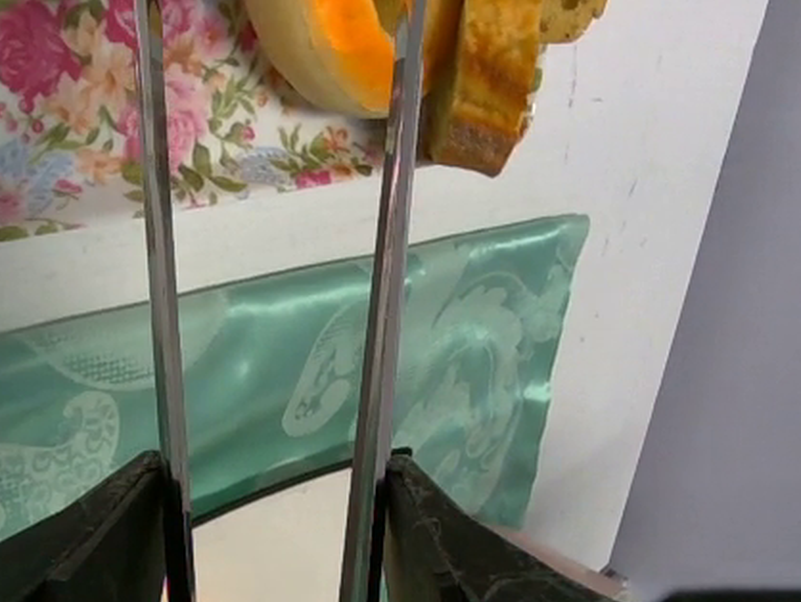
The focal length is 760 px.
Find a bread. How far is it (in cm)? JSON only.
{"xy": [480, 96], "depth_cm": 25.3}
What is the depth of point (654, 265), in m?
0.586
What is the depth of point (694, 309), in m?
0.688
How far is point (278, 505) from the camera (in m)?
0.340
